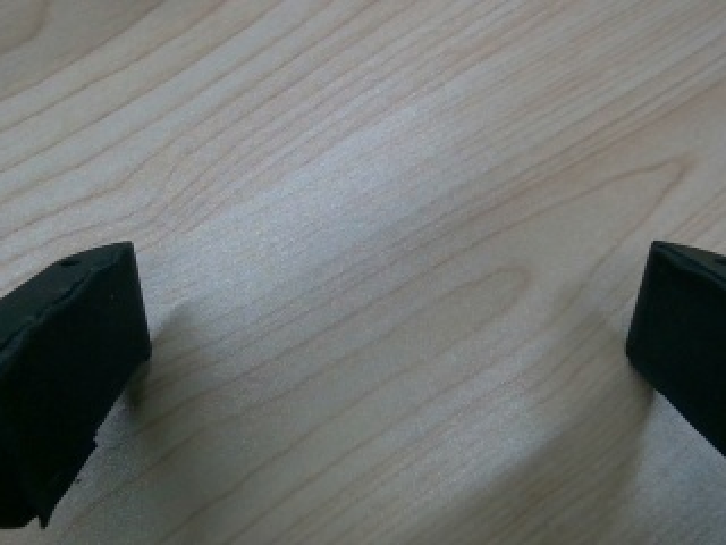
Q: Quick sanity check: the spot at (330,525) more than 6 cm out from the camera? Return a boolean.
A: True
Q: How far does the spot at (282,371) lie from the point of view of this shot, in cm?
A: Approx. 9.6 cm
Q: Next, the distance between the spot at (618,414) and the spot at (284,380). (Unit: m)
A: Approx. 0.064 m
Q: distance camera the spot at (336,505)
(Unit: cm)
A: Approx. 8.7 cm
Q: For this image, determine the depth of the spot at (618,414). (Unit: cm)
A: Approx. 9.4 cm
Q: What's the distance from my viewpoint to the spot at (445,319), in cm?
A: Approx. 10.0 cm
